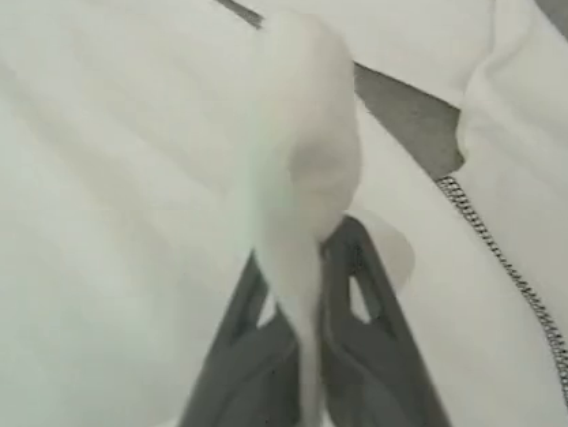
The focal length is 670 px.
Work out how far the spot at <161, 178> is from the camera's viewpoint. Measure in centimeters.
25.3
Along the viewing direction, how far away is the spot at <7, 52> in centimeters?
28.1
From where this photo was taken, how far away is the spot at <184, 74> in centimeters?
27.3
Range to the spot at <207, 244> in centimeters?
24.3
